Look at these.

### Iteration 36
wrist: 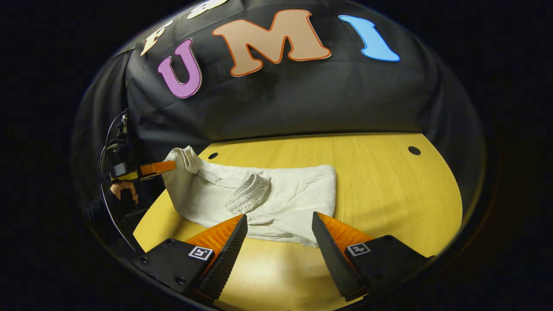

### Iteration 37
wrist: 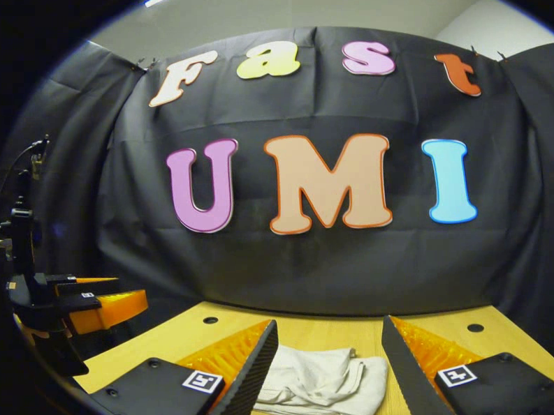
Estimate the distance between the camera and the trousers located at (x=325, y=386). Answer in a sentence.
The distance between the lens and the trousers located at (x=325, y=386) is 29.3 cm.

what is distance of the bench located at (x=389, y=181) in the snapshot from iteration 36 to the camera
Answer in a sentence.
As far as I can tell, the bench located at (x=389, y=181) in the snapshot from iteration 36 is 26.7 cm from the camera.

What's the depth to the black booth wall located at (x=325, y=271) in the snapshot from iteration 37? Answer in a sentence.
The black booth wall located at (x=325, y=271) in the snapshot from iteration 37 sits 62.3 cm from the camera.

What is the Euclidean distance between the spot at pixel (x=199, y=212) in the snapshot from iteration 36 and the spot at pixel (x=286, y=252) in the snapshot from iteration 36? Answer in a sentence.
In the real scene, the spot at pixel (x=199, y=212) in the snapshot from iteration 36 and the spot at pixel (x=286, y=252) in the snapshot from iteration 36 are separated by 27.1 cm, point to point.

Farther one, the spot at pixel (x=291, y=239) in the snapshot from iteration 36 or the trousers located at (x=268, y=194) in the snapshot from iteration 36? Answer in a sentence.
Checking the spot at pixel (x=291, y=239) in the snapshot from iteration 36 against the trousers located at (x=268, y=194) in the snapshot from iteration 36, the farther from the camera turns out to be the trousers located at (x=268, y=194) in the snapshot from iteration 36.

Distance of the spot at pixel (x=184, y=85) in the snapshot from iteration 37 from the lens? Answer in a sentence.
The distance between the lens and the spot at pixel (x=184, y=85) in the snapshot from iteration 37 is 67.3 cm.

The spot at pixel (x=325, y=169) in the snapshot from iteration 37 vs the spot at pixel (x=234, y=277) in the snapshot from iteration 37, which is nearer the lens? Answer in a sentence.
Looking at the spot at pixel (x=325, y=169) in the snapshot from iteration 37 and the spot at pixel (x=234, y=277) in the snapshot from iteration 37, the camera sits closer to the spot at pixel (x=325, y=169) in the snapshot from iteration 37.

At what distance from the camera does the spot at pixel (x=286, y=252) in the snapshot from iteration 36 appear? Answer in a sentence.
Relative to the camera, the spot at pixel (x=286, y=252) in the snapshot from iteration 36 sits at a depth of 20.3 cm.

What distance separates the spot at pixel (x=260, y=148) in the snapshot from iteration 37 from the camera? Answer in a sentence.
The camera's distance to the spot at pixel (x=260, y=148) in the snapshot from iteration 37 comes out to 65.5 cm.

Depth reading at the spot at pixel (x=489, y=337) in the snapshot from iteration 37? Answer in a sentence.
The depth of the spot at pixel (x=489, y=337) in the snapshot from iteration 37 is 30.3 cm.

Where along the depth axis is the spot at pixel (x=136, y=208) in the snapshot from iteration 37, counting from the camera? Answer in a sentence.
The spot at pixel (x=136, y=208) in the snapshot from iteration 37 sits 69.8 cm from the camera.

